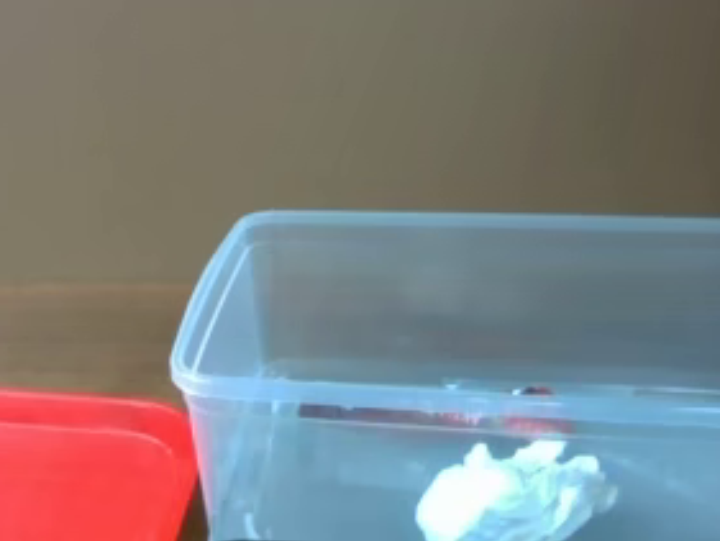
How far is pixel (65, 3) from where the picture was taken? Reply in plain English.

Somewhere near 54.7 cm.

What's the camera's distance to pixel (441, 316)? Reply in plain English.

46.7 cm, roughly.

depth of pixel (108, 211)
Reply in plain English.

That's 60.6 cm.

